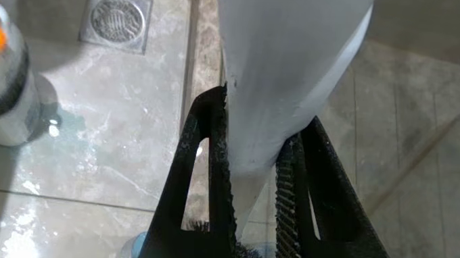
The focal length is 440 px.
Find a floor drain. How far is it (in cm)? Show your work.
Pixel: (116, 15)
Endpoints: (85, 12), (147, 26)
Span in pixels = √((147 - 85)² + (26 - 12)²) = 64 px
Real span ≈ 9.8 cm
Depth = focal length · real span / span in pixels = 440 · 9.8 / 64 = 67.4 cm
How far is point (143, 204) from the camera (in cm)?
60.3
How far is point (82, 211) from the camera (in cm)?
57.6
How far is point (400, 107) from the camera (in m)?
0.756
